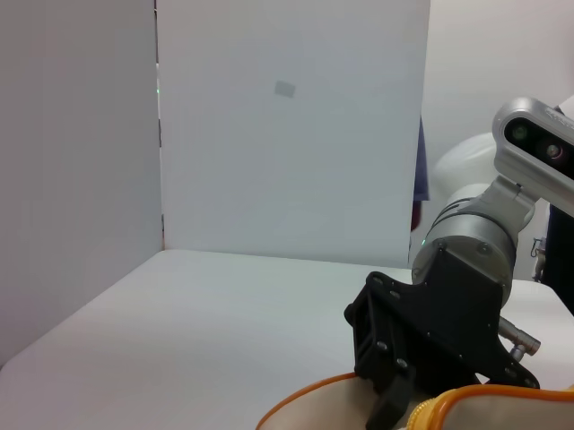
Question: does pixel <134, 202> sit further than 200 cm away from the lens
(yes/no)
Answer: No.

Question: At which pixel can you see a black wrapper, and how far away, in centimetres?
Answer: No black wrapper in this image.

